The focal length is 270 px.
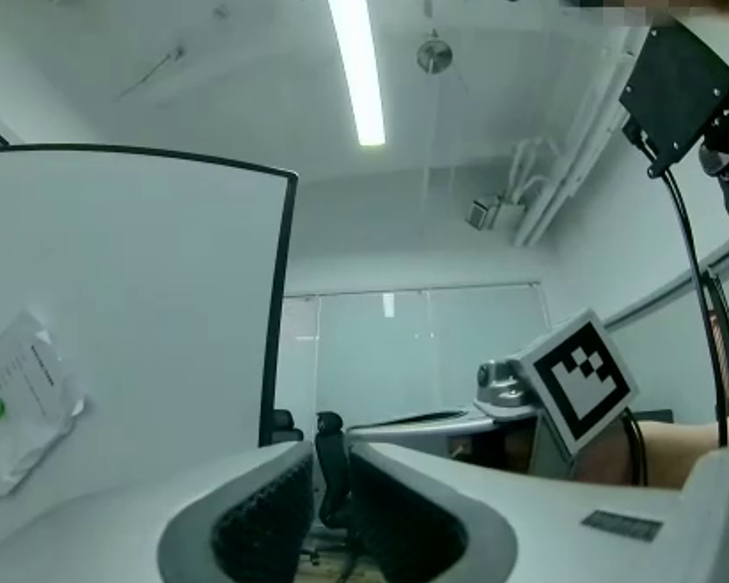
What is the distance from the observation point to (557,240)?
2512 millimetres

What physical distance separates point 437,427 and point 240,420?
290 millimetres

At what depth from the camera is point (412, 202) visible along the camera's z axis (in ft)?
9.502

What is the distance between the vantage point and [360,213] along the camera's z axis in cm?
293.5

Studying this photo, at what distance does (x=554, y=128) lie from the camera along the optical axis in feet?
5.779

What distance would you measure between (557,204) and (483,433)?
102.11 inches

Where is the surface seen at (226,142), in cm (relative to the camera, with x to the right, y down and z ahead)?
(-133.0, -150.6, 227.6)

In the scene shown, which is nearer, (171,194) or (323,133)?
(171,194)

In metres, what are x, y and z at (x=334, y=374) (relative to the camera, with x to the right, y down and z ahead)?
(-0.274, 0.776, 2.397)

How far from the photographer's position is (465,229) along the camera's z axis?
275.7cm

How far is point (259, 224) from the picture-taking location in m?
0.453

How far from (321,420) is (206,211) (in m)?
1.776

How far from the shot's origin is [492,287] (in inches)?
99.53

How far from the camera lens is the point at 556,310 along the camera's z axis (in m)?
2.358

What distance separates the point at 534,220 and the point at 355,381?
7.289 ft

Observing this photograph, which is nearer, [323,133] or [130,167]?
[130,167]

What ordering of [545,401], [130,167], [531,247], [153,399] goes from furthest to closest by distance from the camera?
[531,247]
[130,167]
[153,399]
[545,401]

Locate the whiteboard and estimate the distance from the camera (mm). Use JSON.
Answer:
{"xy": [89, 321], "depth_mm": 258}
